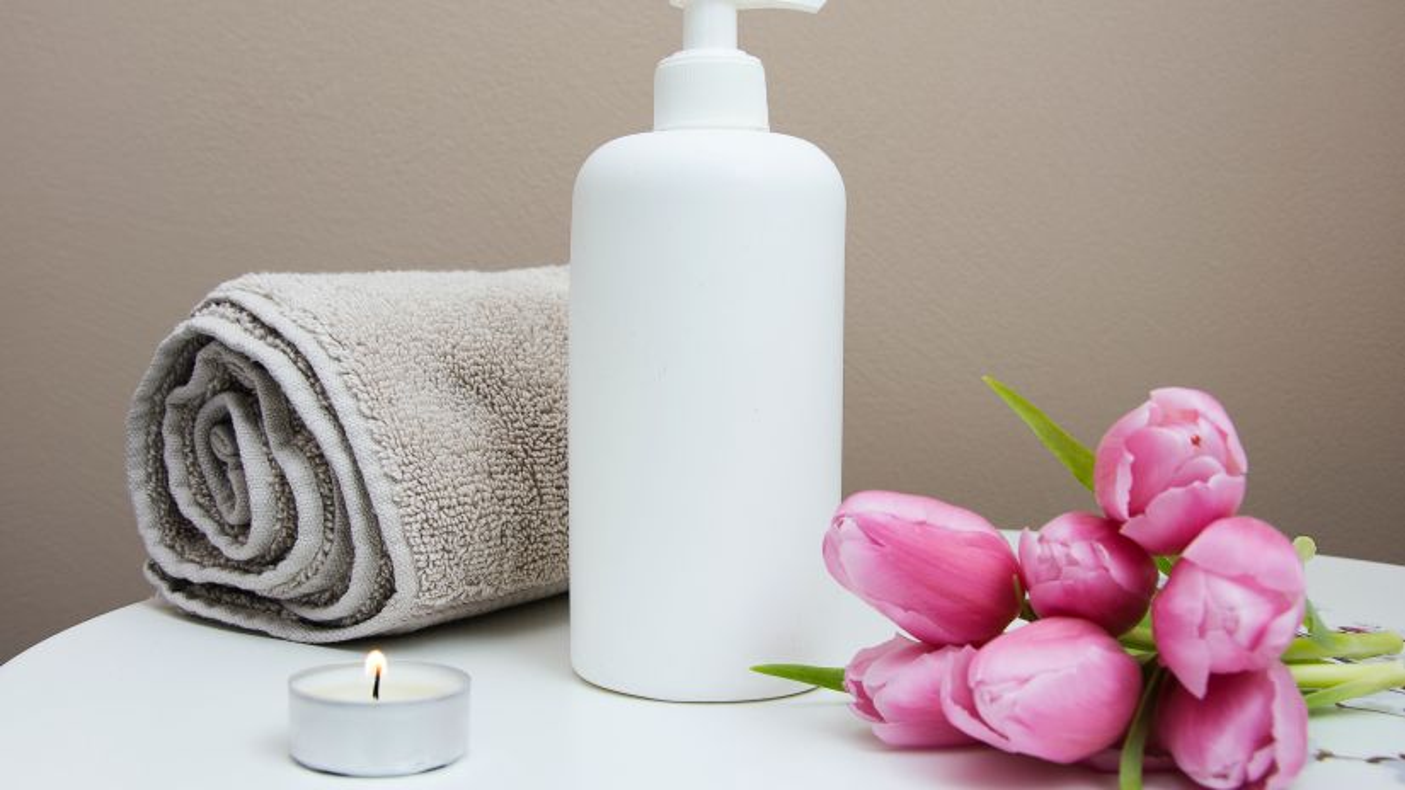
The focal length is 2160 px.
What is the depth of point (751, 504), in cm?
54.4
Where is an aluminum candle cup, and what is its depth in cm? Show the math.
Pixel: (380, 721)
Edge pixels: (288, 721), (467, 715)
Span in the image = sqrt((467 - 288)^2 + (721 - 715)^2) = 179 px
Physical span ≈ 4.0 cm
Distance from the camera = focal length * physical span / span in the image = 2160 * 4.0 / 179 = 48.3 cm
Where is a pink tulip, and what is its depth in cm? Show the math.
Pixel: (1044, 690)
Edge pixels: (942, 695), (1140, 686)
Span in the image = sqrt((1140 - 942)^2 + (695 - 686)^2) = 198 px
Physical span ≈ 4.3 cm
Distance from the camera = focal length * physical span / span in the image = 2160 * 4.3 / 198 = 46.9 cm
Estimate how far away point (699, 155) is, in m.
0.538
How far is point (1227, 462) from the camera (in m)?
0.473
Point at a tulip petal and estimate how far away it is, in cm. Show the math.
Pixel: (925, 566)
Edge pixels: (833, 521), (1017, 610)
Span in the image = sqrt((1017 - 833)^2 + (610 - 521)^2) = 204 px
Physical span ≈ 4.7 cm
Distance from the camera = focal length * physical span / span in the image = 2160 * 4.7 / 204 = 49.8 cm
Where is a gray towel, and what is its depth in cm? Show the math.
Pixel: (356, 452)
Edge pixels: (131, 496), (564, 407)
Span in the image = sqrt((564 - 131)^2 + (496 - 407)^2) = 442 px
Physical span ≈ 12.3 cm
Distance from the camera = focal length * physical span / span in the image = 2160 * 12.3 / 442 = 60.1 cm
